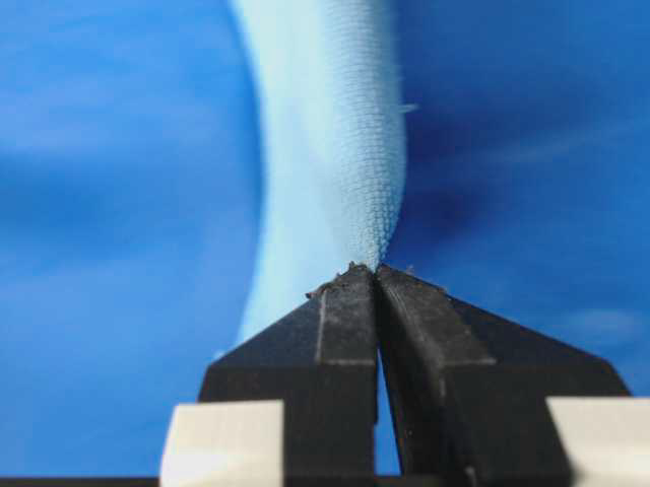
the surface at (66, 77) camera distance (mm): 376
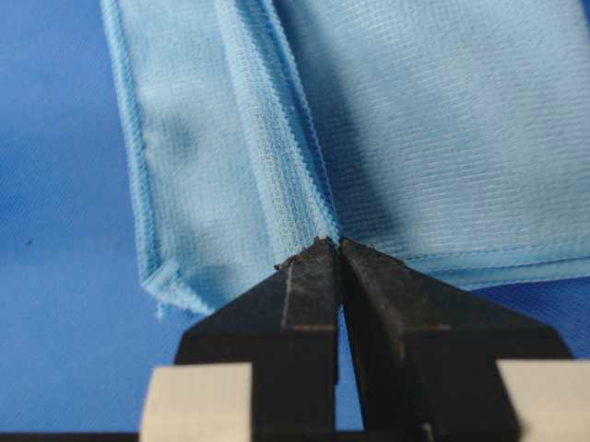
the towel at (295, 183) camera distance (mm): 175
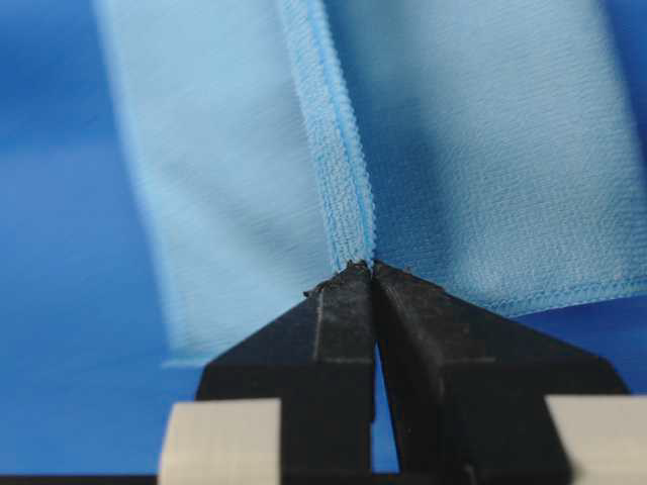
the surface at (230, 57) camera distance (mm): 225
